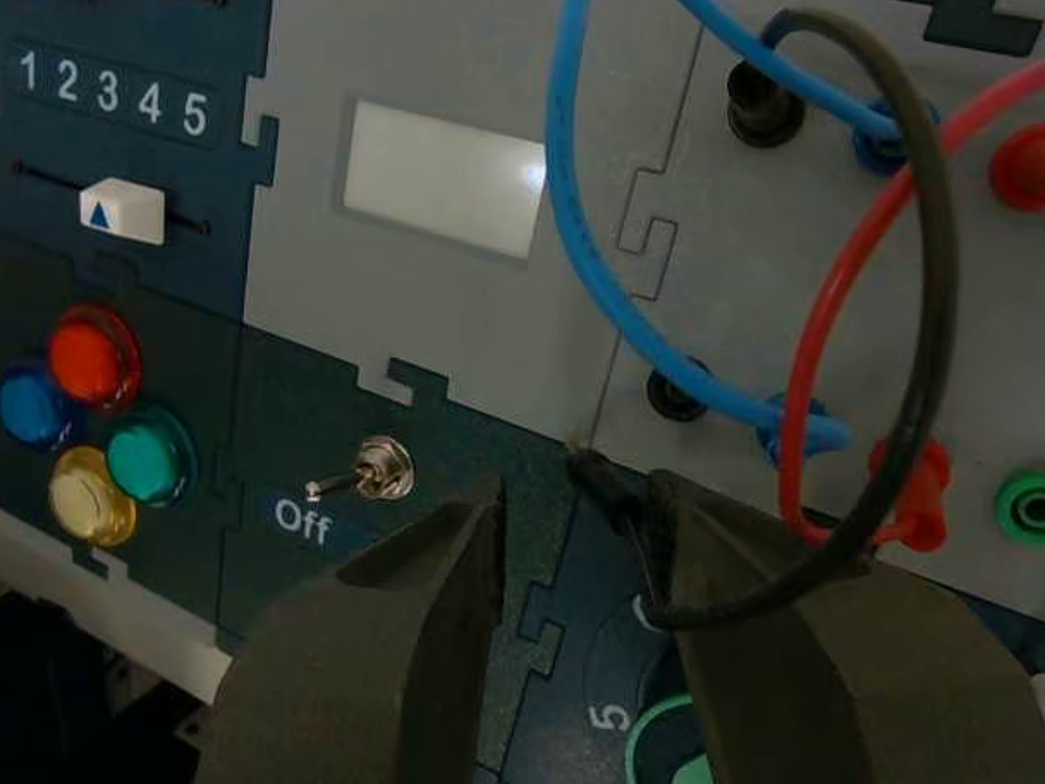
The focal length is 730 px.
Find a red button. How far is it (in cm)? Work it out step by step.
Position in the image: (93, 344)
Edges: (94, 306), (94, 404)
Span in pixels = 404 − 306 = 98 px
Physical span ≈ 2.8 cm
Distance from the camera = focal length × physical span ÷ span in pixels = 730 × 2.8 ÷ 98 = 20.9 cm
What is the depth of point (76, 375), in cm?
20.8
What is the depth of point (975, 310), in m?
0.129
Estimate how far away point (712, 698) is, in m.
0.108
